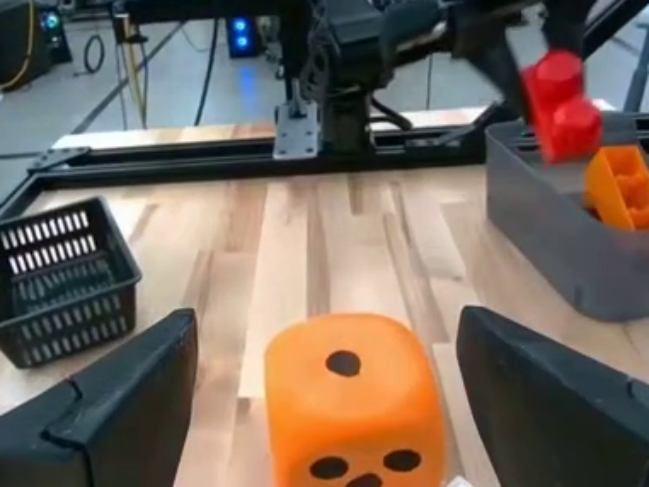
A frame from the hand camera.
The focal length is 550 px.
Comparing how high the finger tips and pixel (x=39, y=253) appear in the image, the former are lower.
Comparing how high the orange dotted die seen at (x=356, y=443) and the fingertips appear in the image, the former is lower.
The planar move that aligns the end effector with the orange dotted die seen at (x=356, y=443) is 2 cm to the right and 11 cm down.
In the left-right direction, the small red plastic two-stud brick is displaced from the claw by 16 cm to the right.
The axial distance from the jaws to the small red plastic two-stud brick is 24 cm.
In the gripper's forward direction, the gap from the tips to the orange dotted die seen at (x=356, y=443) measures 10 cm.
